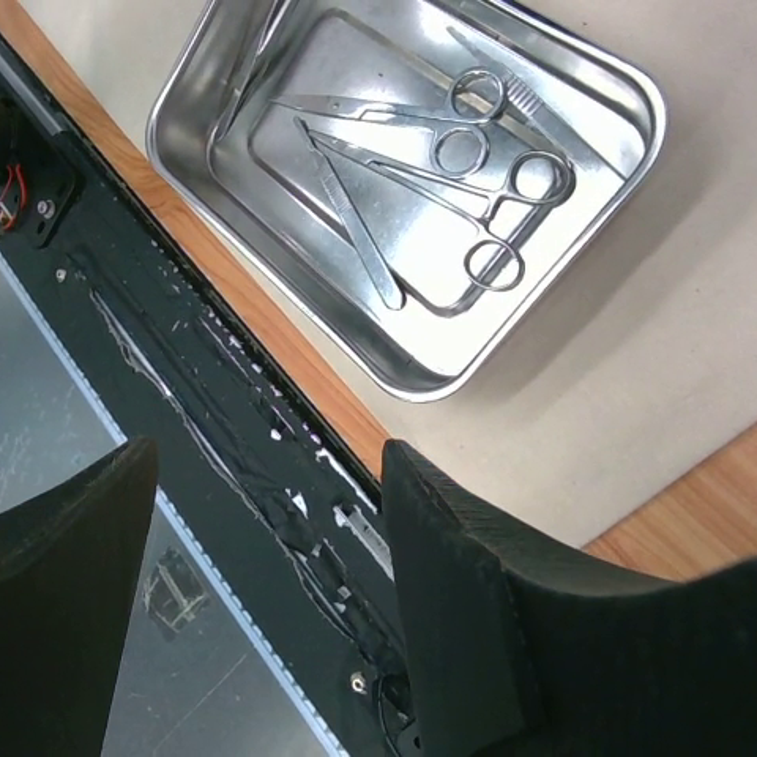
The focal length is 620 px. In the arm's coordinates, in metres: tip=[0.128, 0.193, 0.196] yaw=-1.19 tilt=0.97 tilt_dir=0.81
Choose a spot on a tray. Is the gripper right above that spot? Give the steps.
Tray: pixel (232, 150)
Where the gripper would land: (473, 408)
Error right in the picture ≈ -0.148 m
Error up in the picture ≈ 0.155 m
Picture right, in the arm's axes = (cos(yaw), sin(yaw)) = (cos(-1.19), sin(-1.19)) = (0.372, -0.928)
Picture up, in the arm's axes = (-sin(yaw), cos(yaw)) = (0.928, 0.372)
Move = error right × picture right + error up × picture up = -0.148 × (0.372, -0.928) + 0.155 × (0.928, 0.372) = (0.089, 0.195) m
Goal = tip + move = (0.128, 0.193) + (0.089, 0.195) = (0.217, 0.388) m
Length of the move = √(0.089² + 0.195²) = 0.214 m
Lined up (within 0.02 m)? 0.214 ≥ 0.02, so no
